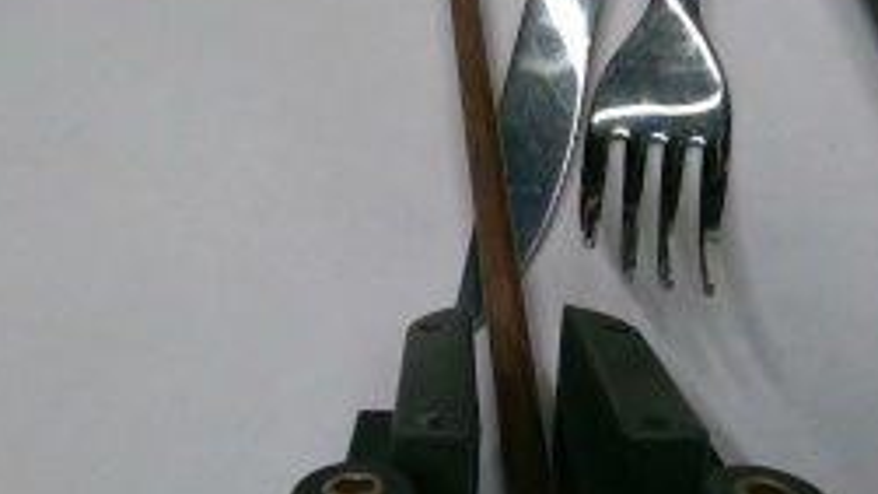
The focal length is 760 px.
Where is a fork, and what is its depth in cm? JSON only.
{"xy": [659, 106], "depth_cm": 13.0}
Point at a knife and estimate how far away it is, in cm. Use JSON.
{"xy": [540, 103], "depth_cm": 13.6}
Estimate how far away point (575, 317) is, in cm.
9.2
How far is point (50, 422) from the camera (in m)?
0.12
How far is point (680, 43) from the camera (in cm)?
13.6
